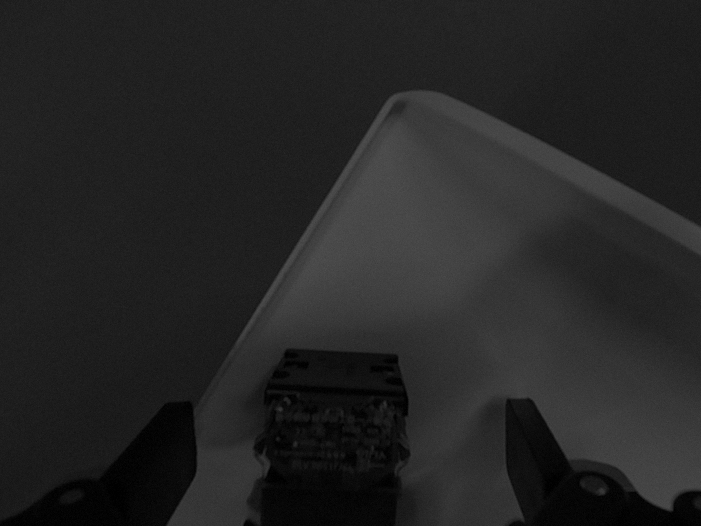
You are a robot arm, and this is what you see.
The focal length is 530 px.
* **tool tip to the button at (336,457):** 38 millimetres
